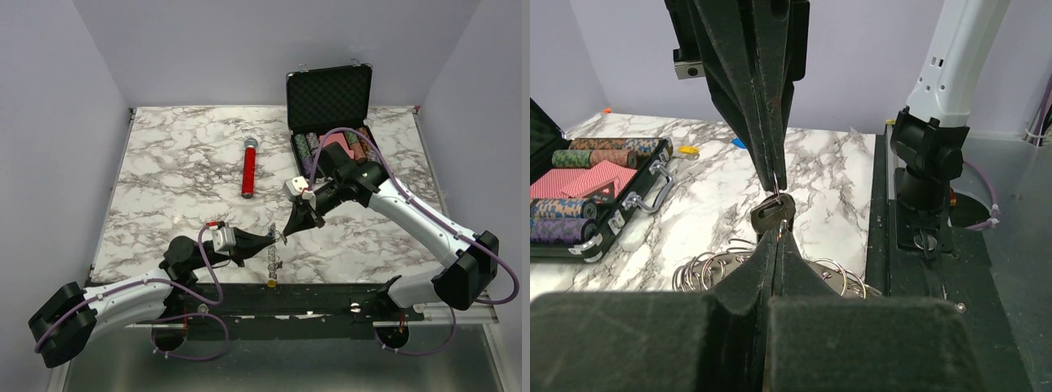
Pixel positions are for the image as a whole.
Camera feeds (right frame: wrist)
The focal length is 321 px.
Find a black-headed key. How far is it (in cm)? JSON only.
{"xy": [772, 214], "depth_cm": 16.5}
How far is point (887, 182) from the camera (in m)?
0.55
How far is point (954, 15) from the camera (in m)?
0.33
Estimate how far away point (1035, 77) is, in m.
0.61
